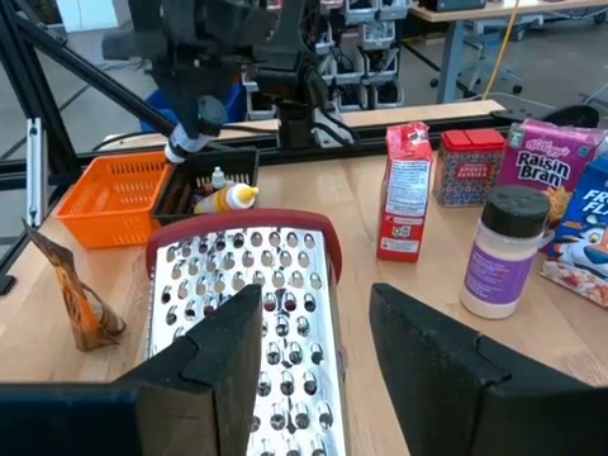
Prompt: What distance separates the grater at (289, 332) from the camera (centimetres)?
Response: 24.8 cm

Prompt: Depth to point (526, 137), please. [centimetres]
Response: 40.6 cm

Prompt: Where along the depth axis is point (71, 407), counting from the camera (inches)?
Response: 1.3 in

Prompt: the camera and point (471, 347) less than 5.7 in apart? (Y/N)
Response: Y

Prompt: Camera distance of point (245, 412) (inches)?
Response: 3.1 in

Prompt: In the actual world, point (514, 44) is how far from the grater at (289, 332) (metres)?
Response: 4.803 m

